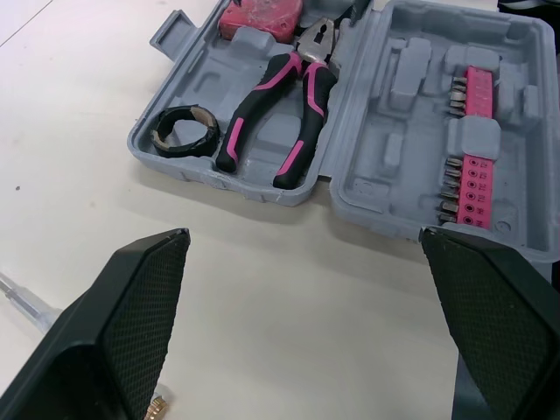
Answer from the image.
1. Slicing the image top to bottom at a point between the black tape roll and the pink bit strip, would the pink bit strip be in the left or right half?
Right
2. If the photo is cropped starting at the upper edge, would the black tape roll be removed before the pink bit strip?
No
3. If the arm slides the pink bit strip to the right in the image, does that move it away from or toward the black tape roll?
Away from
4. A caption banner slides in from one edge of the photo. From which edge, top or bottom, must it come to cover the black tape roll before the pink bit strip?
Bottom
